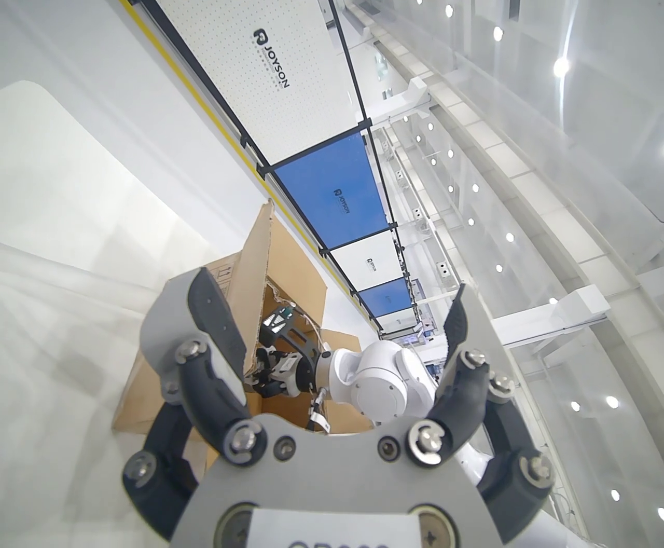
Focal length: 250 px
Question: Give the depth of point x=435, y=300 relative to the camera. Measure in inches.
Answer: 234 inches

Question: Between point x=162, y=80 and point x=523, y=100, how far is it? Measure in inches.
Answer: 221 inches

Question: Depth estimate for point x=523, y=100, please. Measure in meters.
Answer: 4.21 meters

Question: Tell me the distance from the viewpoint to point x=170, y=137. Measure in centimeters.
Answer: 134 centimeters

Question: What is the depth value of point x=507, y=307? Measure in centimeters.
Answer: 557 centimeters

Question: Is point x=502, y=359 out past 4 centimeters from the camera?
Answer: yes

